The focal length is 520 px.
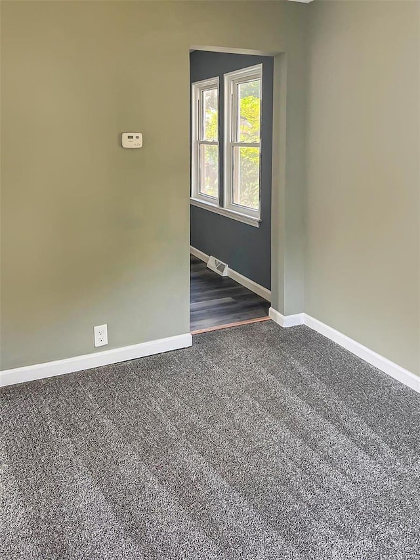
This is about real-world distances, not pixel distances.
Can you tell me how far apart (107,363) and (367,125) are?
7.29ft

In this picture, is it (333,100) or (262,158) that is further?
(262,158)

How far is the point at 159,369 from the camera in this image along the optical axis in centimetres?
336

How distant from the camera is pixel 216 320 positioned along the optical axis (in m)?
4.16

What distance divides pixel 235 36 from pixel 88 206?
146 centimetres

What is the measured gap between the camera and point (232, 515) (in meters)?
2.09

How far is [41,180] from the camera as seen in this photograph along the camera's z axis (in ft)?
9.83

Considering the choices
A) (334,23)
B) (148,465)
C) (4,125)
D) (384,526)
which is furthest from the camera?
(334,23)

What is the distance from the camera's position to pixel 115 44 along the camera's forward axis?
3.04 m

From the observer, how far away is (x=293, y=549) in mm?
1919

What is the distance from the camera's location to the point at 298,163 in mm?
3824

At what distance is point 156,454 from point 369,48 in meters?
2.59

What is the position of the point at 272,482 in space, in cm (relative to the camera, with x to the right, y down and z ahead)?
(27, 88, 228)

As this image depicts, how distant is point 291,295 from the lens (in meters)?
4.00

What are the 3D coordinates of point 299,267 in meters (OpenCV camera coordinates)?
(0.69, -0.10, 4.02)

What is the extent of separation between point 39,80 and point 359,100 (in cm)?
190

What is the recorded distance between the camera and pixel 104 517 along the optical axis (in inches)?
81.7

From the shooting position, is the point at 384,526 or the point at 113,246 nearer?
the point at 384,526

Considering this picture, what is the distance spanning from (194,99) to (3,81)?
3378 mm

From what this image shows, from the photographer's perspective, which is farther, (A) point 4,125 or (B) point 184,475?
(A) point 4,125

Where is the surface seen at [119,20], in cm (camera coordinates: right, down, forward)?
(-52, -151, 303)

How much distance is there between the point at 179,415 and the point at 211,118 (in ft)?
12.5

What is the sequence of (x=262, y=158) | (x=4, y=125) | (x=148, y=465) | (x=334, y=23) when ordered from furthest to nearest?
(x=262, y=158)
(x=334, y=23)
(x=4, y=125)
(x=148, y=465)
